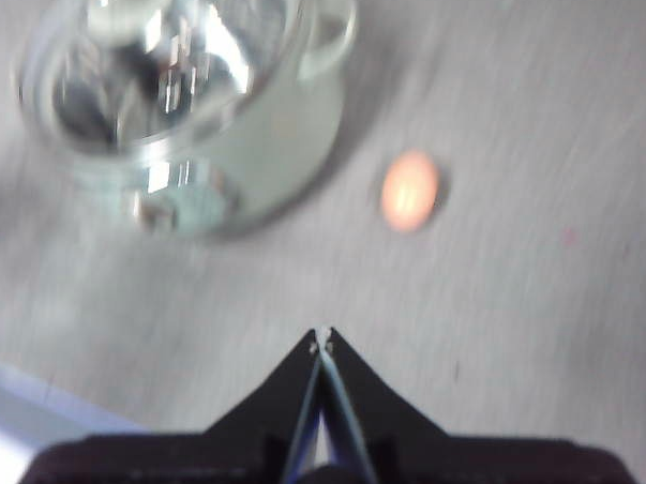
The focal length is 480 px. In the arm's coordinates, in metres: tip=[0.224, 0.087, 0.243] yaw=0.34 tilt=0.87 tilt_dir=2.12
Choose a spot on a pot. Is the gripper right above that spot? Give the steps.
Pot: at (259, 131)
Spot straight below the gripper: (397, 437)
Offset right in the picture ~ -0.073 m
Offset up in the picture ~ 0.187 m
Picture right, in the arm's axes = (cos(yaw), sin(yaw)) = (cos(0.34), sin(0.34)) = (0.943, 0.333)
Picture up, in the arm's axes = (-sin(yaw), cos(yaw)) = (-0.333, 0.943)
Move = offset right * picture right + offset up * picture up = -0.073 * (0.943, 0.333) + 0.187 * (-0.333, 0.943) = (-0.131, 0.152) m
Target = tip + move = (0.224, 0.087) + (-0.131, 0.152) = (0.093, 0.239) m
Distance to move = sqrt((-0.131)**2 + 0.152**2) = 0.201 m
Lined up (within 0.02 m)? 0.201 >= 0.02, so no
